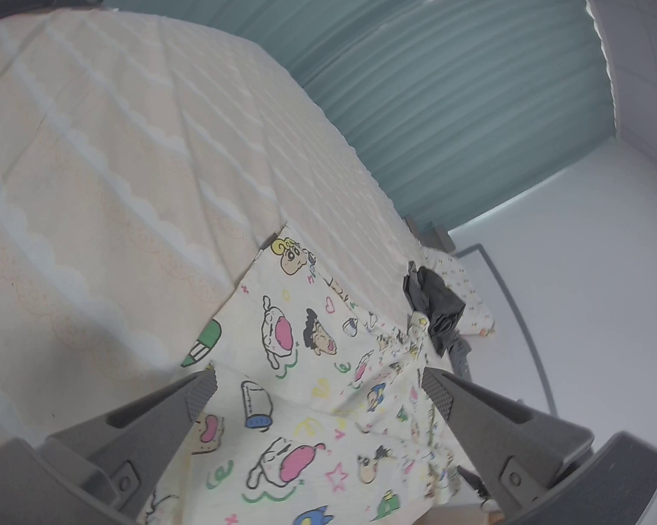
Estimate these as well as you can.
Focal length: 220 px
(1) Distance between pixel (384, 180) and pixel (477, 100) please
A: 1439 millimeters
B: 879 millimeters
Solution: B
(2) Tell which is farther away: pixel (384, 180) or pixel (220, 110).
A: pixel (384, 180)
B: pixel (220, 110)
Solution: A
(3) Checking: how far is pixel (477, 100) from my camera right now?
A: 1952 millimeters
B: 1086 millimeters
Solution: B
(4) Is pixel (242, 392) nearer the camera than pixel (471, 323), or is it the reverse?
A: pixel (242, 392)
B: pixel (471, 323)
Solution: A
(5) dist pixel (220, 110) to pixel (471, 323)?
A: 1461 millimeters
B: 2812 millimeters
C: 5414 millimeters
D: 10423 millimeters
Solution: A
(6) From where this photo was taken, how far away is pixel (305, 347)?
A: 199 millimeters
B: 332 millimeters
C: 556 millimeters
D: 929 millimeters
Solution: A
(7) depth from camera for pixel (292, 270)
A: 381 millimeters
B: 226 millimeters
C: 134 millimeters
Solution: B
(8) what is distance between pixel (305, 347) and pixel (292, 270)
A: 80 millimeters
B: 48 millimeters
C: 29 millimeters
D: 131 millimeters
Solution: A
